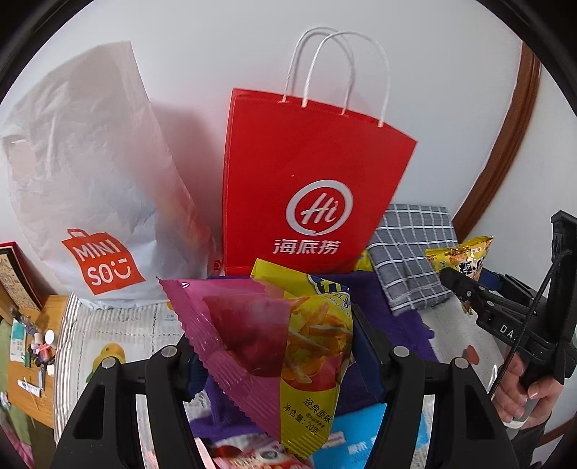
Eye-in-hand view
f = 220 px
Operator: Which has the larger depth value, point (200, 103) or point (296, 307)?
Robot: point (200, 103)
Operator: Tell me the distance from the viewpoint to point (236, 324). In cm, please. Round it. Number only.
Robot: 8
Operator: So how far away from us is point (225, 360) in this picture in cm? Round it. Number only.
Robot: 7
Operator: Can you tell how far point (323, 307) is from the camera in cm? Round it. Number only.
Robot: 9
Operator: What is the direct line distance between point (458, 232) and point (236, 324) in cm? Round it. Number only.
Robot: 75
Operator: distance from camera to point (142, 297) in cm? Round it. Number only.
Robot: 25
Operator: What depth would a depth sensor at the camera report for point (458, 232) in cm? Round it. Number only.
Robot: 55
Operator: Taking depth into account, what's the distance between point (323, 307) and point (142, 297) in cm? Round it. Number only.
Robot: 26
